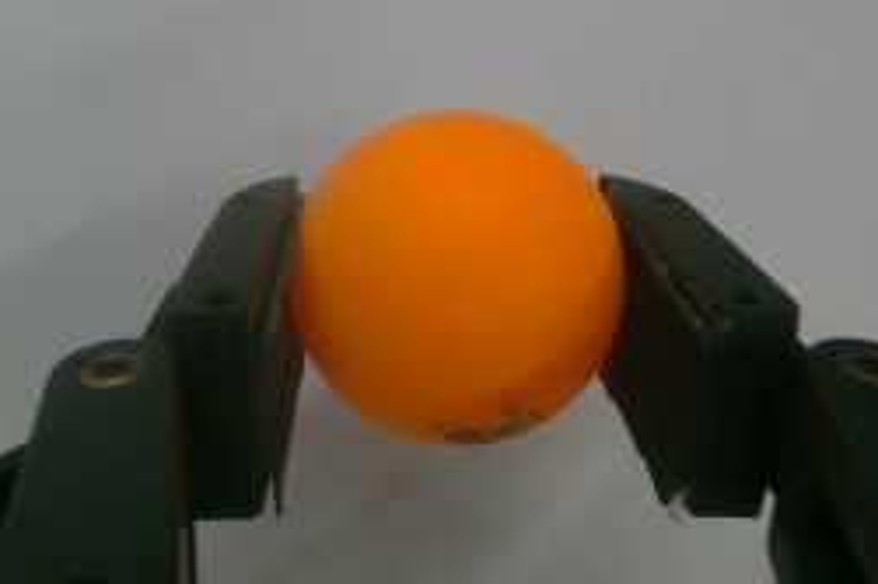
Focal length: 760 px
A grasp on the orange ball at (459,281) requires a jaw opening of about 3.6 cm.
